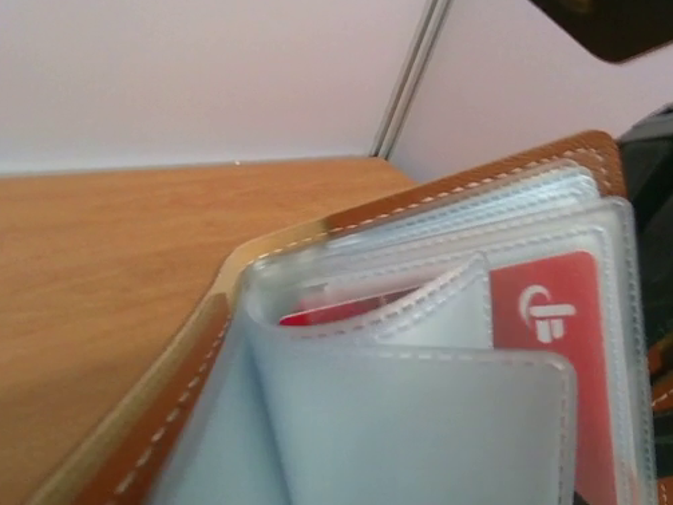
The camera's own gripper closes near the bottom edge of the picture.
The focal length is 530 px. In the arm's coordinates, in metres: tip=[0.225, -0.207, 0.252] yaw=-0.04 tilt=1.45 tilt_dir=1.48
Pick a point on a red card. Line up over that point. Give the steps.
Red card: pixel (545, 299)
Where the gripper would land: (396, 480)
Gap right in the image ≈ 0.011 m
Gap up in the image ≈ 0.010 m
Image right, in the arm's axes = (cos(yaw), sin(yaw)) = (cos(-0.04), sin(-0.04)) = (0.999, -0.040)
Image up, in the arm's axes = (-sin(yaw), cos(yaw)) = (0.040, 0.999)
Move = gap right × image right + gap up × image up = 0.011 × (0.999, -0.040) + 0.010 × (0.040, 0.999) = (0.011, 0.010) m
Goal = tip + move = (0.225, -0.207) + (0.011, 0.010) = (0.236, -0.197) m
Distance to move = √(0.011² + 0.010²) = 0.015 m
Lined up before moving (within 0.02 m)? 0.015 < 0.02, so yes
